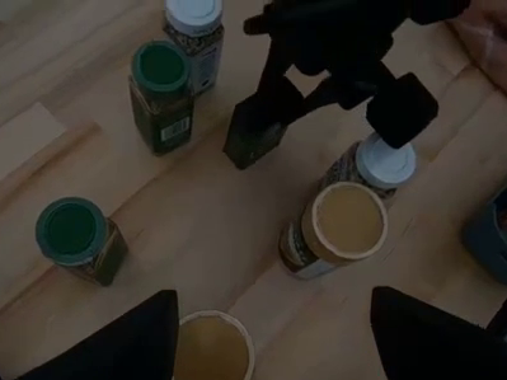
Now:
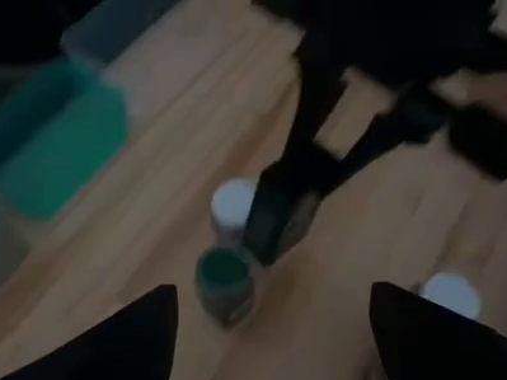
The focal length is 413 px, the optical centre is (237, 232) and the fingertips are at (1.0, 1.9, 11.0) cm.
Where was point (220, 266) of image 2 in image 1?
[159, 62]
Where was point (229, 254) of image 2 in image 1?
[170, 50]
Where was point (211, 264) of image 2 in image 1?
[149, 58]
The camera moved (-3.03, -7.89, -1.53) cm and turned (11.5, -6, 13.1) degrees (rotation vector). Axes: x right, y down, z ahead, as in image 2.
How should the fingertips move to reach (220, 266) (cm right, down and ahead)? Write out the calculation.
In image 1: (159, 62)
Lens distortion: small
Corrected for the turn = (159, 62) rotated by (-11.5, 6, -13.1) degrees = (181, 169)
Shift in y = 169 - 266 = -97 px
Pixels from centre = 169 - 232 = -63 px
Depth = (focal length * move down - pixels from centre * move ahead) / shift = (413 * (-7.89) - (-63) * (-1.53)) / (-97) = (-3258.57 - 96.39) / (-97) = -3354.96 / (-97) = 34.6 cm
Right of the camera = (x - centre x) * depth / focal length = (220 - 237) * 34.6 / 413 = -1.4 cm
Down from the camera = (y - centre y) * depth / focal length = (266 - 232) * 34.6 / 413 = 2.8 cm
From the fingertips = (right, down, depth) - fingertips = (-1.4, 2.8, 34.6) - (1.0, 1.9, 11.0) = (-2.4, 0.9, 23.6) cm
Would closing now pinch that exact spot? no
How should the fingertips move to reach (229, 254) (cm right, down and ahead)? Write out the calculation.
In image 1: (170, 50)
Lens distortion: small
Corrected for the turn = (170, 50) rotated by (-11.5, 6, -13.1) degrees = (189, 157)
Shift in y = 157 - 254 = -97 px
Pixels from centre = 157 - 232 = -75 px
Depth = (focal length * move down - pixels from centre * move ahead) / shift = (413 * (-7.89) - (-75) * (-1.53)) / (-97) = (-3258.57 - 114.75) / (-97) = -3373.32 / (-97) = 34.8 cm
Right of the camera = (x - centre x) * depth / focal length = (229 - 237) * 34.8 / 413 = -0.7 cm
Down from the camera = (y - centre y) * depth / focal length = (254 - 232) * 34.8 / 413 = 1.9 cm
From the fingertips = (right, down, depth) - fingertips = (-0.7, 1.9, 34.8) - (1.0, 1.9, 11.0) = (-1.7, 0.0, 23.8) cm
Would closing now pinch that exact spot? no
